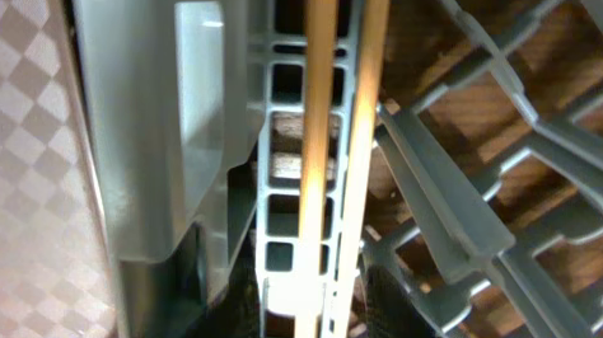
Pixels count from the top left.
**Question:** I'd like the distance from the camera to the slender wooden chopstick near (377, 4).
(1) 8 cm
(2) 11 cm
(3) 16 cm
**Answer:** 2

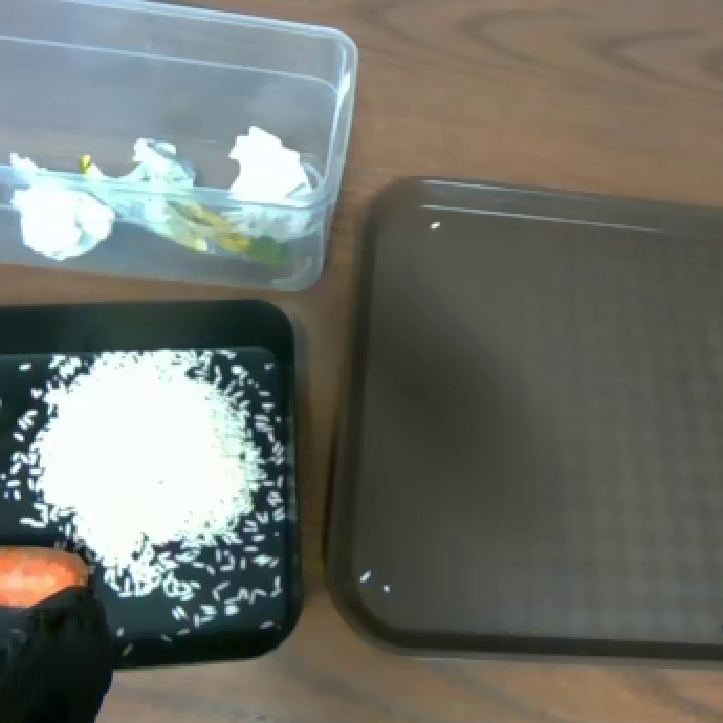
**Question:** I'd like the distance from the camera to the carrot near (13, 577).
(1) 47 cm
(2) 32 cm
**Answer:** 2

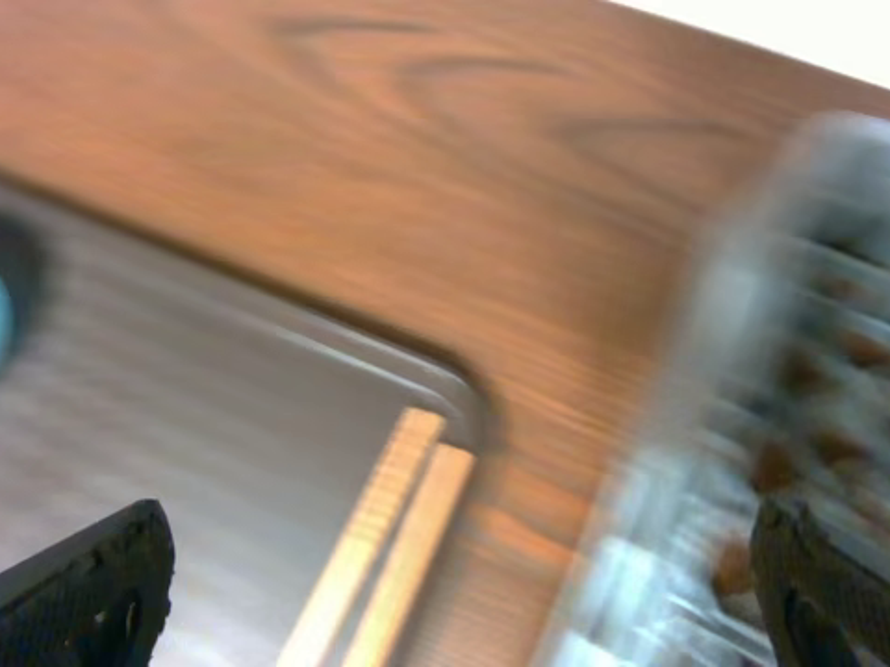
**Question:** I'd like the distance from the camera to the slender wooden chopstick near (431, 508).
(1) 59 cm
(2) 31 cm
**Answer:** 2

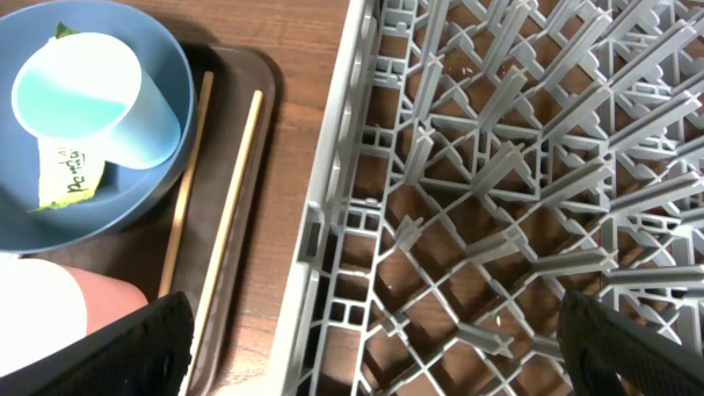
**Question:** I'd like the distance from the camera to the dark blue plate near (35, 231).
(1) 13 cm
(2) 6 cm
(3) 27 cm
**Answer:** 3

